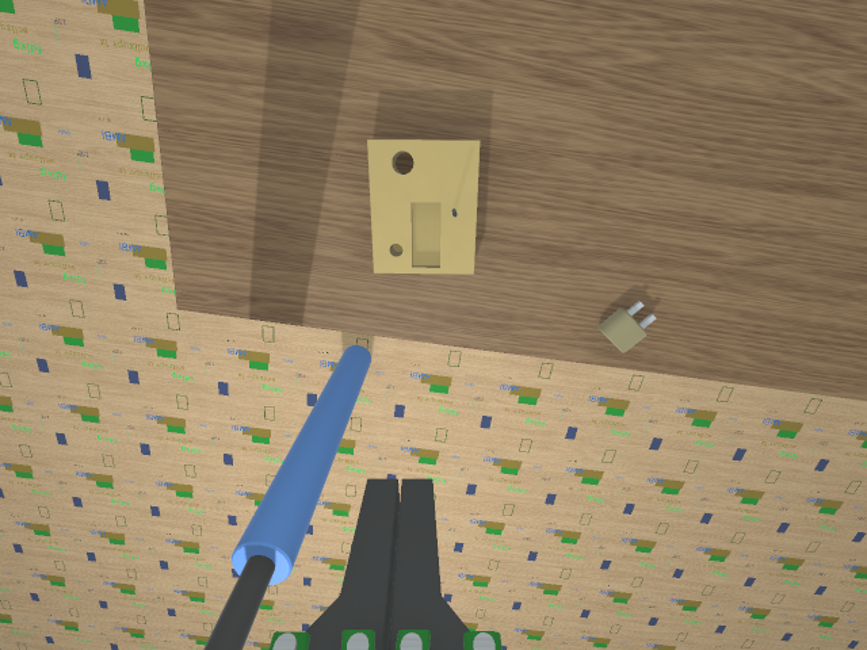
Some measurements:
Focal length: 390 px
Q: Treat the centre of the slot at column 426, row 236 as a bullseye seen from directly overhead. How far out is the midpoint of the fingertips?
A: 1.5 inches.
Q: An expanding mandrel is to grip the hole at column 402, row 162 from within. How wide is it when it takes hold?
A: 0.8 inches.
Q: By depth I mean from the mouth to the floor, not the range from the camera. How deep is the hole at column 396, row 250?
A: 1.0 inches.
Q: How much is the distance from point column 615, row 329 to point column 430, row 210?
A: 9.4 inches.
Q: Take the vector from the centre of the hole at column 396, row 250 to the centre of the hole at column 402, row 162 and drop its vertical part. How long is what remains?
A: 3.2 inches.
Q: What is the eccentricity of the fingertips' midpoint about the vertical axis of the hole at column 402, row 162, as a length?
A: 4.2 inches.
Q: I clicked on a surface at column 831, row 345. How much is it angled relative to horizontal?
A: 0°.
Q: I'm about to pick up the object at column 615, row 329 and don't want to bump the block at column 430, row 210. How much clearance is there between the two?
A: 6.2 inches.
